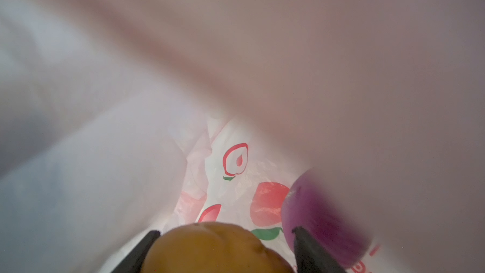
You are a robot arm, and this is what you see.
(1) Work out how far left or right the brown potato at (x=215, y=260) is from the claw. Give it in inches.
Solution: It comes to 0.1 in to the left.
